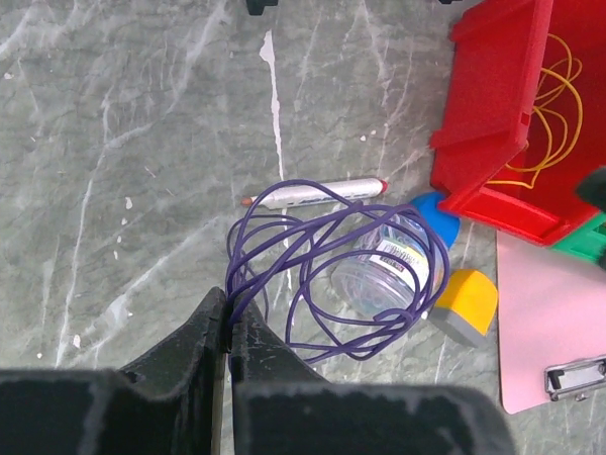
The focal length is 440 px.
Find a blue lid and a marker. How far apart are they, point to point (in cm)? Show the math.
Blue lid: at (442, 221), depth ≈ 31.8 cm
Marker: at (357, 189), depth ≈ 30.3 cm
Offset in the image plane ≈ 7.0 cm
Depth offset = 31.8 - 30.3 = 1.5 cm
Total distance = √(offset in the image plane² + depth offset²) = √(7.0² + 1.5²) = 7.2 cm
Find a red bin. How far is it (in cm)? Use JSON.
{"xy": [488, 135], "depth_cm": 28.8}
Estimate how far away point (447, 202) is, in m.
0.309
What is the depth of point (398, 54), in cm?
32.9
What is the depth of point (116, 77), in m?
0.249
